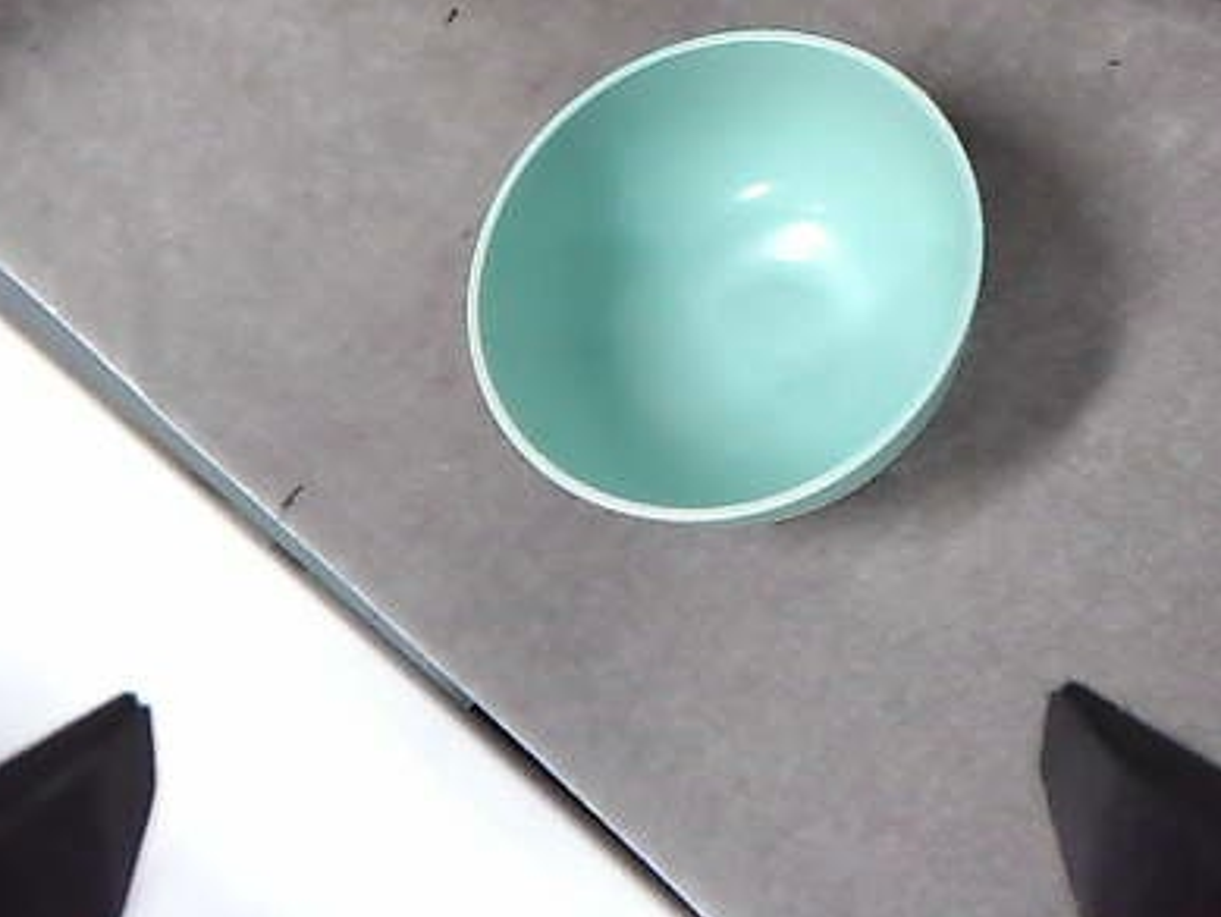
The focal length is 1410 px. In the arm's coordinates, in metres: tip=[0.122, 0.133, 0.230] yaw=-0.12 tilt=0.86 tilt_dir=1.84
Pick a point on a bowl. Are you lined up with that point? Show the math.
Bowl: pixel (723, 271)
Where the gripper would land if it went straight down: (995, 904)
Error right in the picture ≈ -0.051 m
Error up in the picture ≈ 0.155 m
Picture right, in the arm's axes = (cos(yaw), sin(yaw)) = (cos(-0.12), sin(-0.12)) = (0.993, -0.120)
Picture up, in the arm's axes = (-sin(yaw), cos(yaw)) = (0.120, 0.993)
Move = error right × picture right + error up × picture up = -0.051 × (0.993, -0.120) + 0.155 × (0.120, 0.993) = (-0.032, 0.160) m
Goal = tip + move = (0.122, 0.133) + (-0.032, 0.160) = (0.090, 0.293) m
Length of the move = √((-0.032)² + 0.160²) = 0.163 m
Lined up (within 0.02 m)? 0.163 ≥ 0.02, so no
